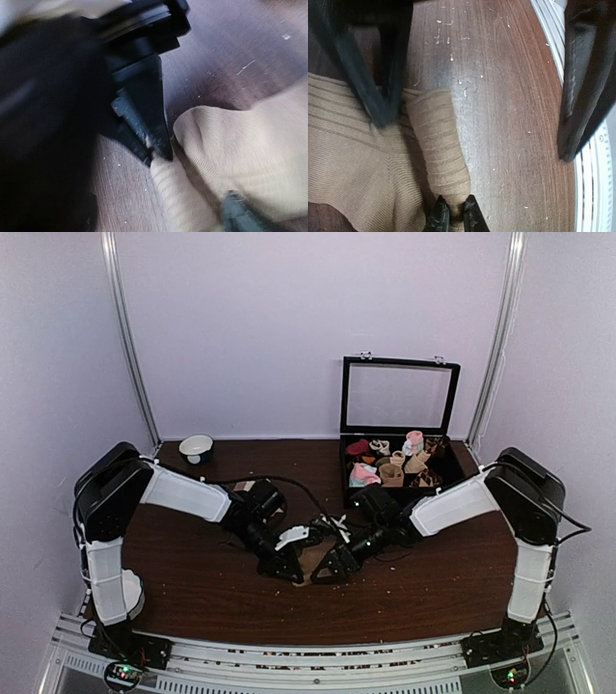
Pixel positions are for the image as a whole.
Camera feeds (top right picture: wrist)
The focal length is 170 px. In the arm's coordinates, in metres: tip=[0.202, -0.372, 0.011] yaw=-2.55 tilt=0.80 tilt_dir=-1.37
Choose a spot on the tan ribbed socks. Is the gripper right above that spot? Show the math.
Tan ribbed socks: pixel (346, 160)
Where the gripper would land: (456, 203)
Gap right in the image ≈ -0.064 m
Gap up in the image ≈ 0.021 m
Image right, in the arm's axes = (cos(yaw), sin(yaw)) = (cos(-2.55), sin(-2.55)) = (-0.830, -0.558)
Image up, in the arm's axes = (-sin(yaw), cos(yaw)) = (0.558, -0.830)
Move = gap right × image right + gap up × image up = -0.064 × (-0.830, -0.558) + 0.021 × (0.558, -0.830) = (0.065, 0.018) m
New position = tip + move = (0.202, -0.372) + (0.065, 0.018) = (0.267, -0.354) m
Distance to move = √(0.065² + 0.018²) = 0.067 m
Lined up (within 0.02 m)? 0.067 ≥ 0.02, so no
